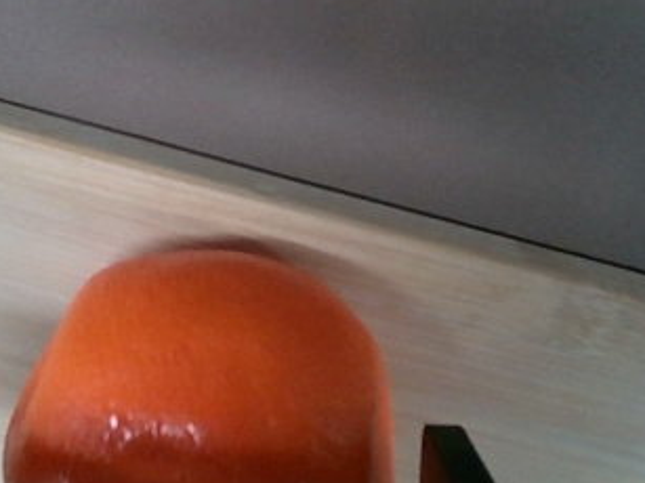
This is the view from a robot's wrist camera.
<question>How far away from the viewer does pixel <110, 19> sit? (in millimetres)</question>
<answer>The camera is 170 millimetres from pixel <110, 19>.</answer>
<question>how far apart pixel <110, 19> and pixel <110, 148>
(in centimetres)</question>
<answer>Looks like 2.8 centimetres.</answer>
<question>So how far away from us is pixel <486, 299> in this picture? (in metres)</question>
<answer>0.182 metres or so.</answer>
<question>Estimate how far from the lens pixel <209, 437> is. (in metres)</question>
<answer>Somewhere near 0.132 metres.</answer>
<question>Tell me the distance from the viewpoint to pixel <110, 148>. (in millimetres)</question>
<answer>It's 174 millimetres away.</answer>
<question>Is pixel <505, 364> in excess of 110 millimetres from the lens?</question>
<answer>yes</answer>
